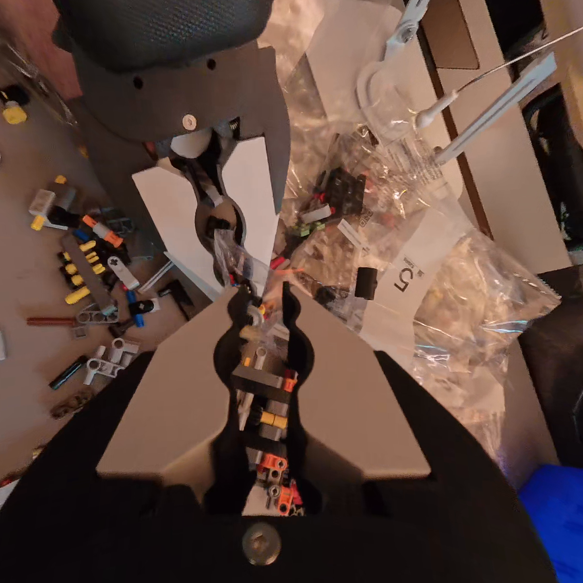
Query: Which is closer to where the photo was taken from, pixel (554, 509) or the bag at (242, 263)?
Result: The bag at (242, 263).
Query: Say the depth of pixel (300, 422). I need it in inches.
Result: Around 2.8 in.
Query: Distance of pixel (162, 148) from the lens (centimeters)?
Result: Around 14.8 cm.
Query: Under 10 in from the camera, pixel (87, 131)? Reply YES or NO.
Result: YES.
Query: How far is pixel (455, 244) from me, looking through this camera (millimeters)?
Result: Around 293 mm.
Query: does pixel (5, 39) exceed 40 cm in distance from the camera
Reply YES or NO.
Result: NO.
